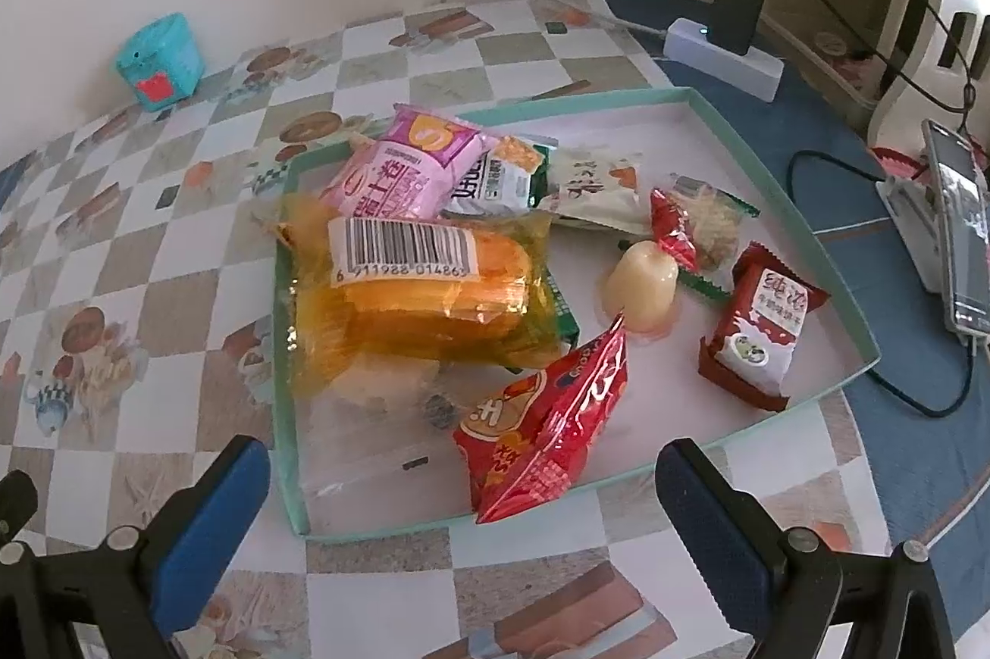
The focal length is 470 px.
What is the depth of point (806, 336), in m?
0.205
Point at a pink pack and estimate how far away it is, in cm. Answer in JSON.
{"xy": [405, 171], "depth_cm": 21.0}
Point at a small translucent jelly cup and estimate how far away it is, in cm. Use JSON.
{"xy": [639, 292], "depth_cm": 20.2}
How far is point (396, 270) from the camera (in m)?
0.149
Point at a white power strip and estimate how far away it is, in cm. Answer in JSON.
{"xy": [722, 61], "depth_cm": 32.8}
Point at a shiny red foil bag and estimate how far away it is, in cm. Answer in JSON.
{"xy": [548, 421], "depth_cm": 13.2}
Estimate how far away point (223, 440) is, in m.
0.213
